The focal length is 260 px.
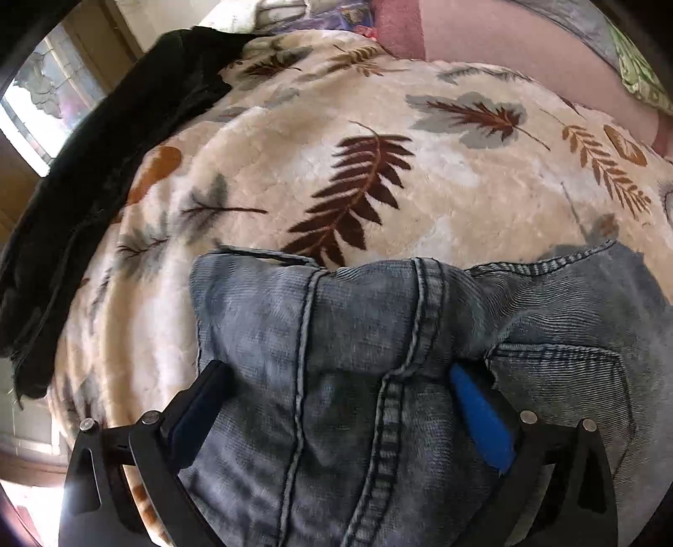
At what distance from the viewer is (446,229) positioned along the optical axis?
0.462 ft

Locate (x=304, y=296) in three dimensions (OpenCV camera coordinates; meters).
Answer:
(-0.011, 0.002, 0.087)

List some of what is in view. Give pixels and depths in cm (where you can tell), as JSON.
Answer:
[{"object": "black garment", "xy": [97, 168]}, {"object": "pink pillow", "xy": [505, 46]}, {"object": "pants", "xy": [337, 379], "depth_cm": 8.3}, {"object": "leaf-print blanket", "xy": [442, 177], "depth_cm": 15.8}, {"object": "jeans", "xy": [358, 358], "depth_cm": 8.2}]

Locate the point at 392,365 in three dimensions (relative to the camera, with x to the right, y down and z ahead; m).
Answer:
(0.019, 0.026, 0.082)

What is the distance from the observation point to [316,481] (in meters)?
0.07

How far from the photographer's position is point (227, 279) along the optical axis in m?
0.11

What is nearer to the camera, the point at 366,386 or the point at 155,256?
the point at 366,386

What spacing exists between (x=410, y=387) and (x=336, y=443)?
0.03 meters

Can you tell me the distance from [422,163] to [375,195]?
0.161ft

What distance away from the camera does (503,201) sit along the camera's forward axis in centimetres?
14.2

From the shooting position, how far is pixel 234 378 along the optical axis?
0.313 ft

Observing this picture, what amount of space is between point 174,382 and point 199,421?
0.206 ft

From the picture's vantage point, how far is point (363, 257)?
14.2cm

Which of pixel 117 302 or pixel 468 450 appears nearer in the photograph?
pixel 468 450

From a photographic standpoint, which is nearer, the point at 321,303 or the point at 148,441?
the point at 148,441

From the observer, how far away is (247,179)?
0.17m

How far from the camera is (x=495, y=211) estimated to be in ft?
0.46

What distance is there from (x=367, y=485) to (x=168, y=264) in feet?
0.56
